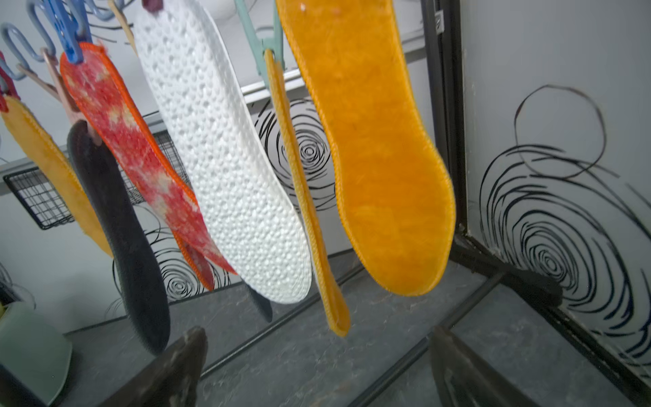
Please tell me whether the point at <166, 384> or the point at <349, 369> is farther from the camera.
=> The point at <349, 369>
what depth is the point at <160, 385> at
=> 2.6 inches
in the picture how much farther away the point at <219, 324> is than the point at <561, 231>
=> 6.6 inches
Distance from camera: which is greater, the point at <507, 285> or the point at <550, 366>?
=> The point at <507, 285>
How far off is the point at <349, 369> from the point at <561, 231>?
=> 14.0 inches
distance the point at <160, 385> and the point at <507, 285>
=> 18.3 inches
